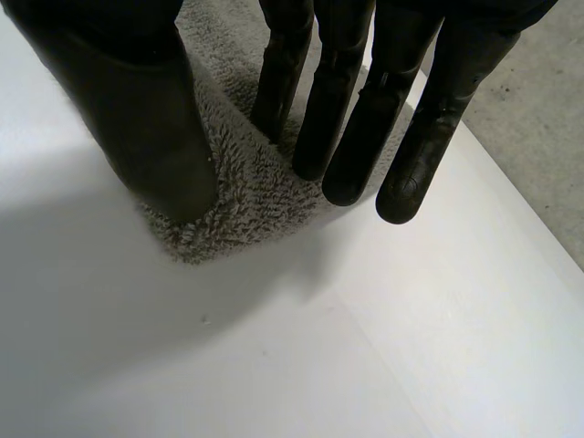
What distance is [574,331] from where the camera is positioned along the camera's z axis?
422 mm

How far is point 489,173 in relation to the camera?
53.4cm

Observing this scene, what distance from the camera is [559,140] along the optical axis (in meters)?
0.54

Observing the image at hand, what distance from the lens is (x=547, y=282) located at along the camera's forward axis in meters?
0.45

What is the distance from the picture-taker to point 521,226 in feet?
1.63

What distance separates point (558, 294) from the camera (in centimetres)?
45.1

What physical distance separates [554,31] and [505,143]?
16.5cm

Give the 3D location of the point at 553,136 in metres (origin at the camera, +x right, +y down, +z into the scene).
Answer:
(0.401, -0.121, 0.539)

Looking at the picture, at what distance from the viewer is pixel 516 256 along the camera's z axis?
43.2cm

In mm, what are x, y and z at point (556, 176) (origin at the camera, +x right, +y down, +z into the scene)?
(413, -61, 550)

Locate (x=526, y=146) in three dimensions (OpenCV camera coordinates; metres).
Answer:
(0.376, -0.110, 0.562)

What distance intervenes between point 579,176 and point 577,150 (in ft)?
0.13

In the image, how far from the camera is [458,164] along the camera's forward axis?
0.48 meters

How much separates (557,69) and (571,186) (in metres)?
0.17

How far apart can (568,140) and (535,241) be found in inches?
6.60

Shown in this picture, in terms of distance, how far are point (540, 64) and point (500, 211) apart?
242 millimetres

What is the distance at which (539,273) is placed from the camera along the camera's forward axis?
0.45 meters

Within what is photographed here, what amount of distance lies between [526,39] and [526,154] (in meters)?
0.17
